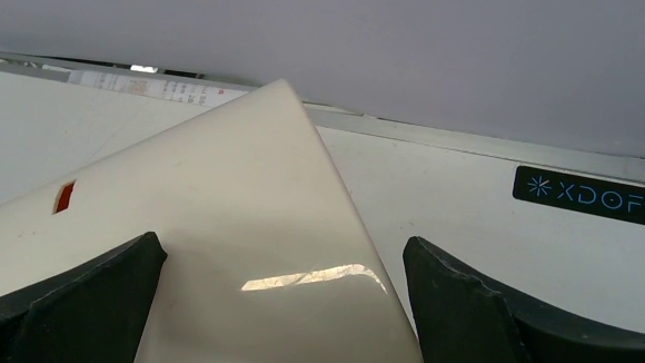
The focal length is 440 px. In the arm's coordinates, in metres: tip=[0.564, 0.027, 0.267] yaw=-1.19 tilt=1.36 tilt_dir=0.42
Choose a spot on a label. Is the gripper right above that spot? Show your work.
Label: at (561, 190)
Going straight down, the gripper lands at: (282, 246)
Gap right in the picture ≈ 0.189 m
Gap up in the picture ≈ 0.126 m
Picture right, in the arm's axes = (cos(yaw), sin(yaw)) = (cos(-1.19), sin(-1.19)) = (0.372, -0.928)
Picture up, in the arm's axes = (-sin(yaw), cos(yaw)) = (0.928, 0.372)
Move = gap right * picture right + gap up * picture up = 0.189 * (0.372, -0.928) + 0.126 * (0.928, 0.372) = (0.187, -0.129) m
New position = tip + move = (0.564, 0.027) + (0.187, -0.129) = (0.751, -0.102) m
Distance to move = sqrt(0.187^2 + (-0.129)^2) = 0.227 m
Lined up (within 0.02 m)? 0.227 >= 0.02, so no
